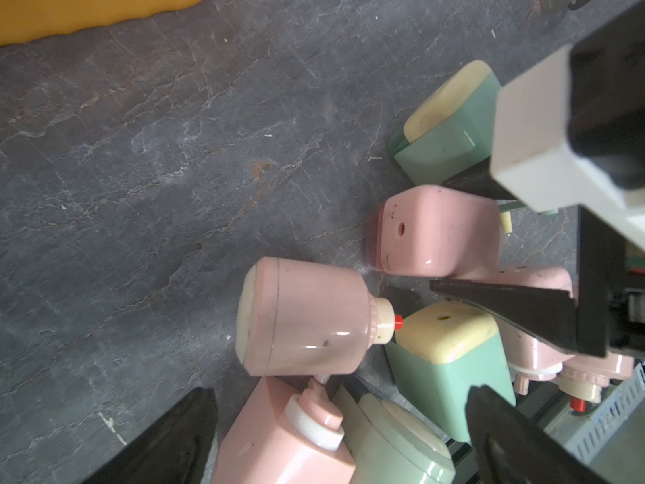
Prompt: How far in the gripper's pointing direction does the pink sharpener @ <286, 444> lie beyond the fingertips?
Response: The pink sharpener @ <286, 444>: 1.2cm.

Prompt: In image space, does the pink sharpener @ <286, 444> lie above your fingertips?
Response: No.

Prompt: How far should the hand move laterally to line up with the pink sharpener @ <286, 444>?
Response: Something like 2.5cm left.

